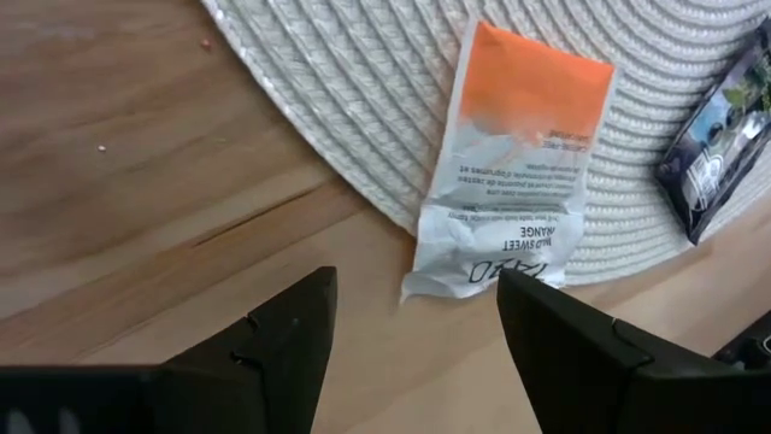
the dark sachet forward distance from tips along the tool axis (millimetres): 63
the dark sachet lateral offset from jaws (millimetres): right by 124
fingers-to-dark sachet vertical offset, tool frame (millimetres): up by 27
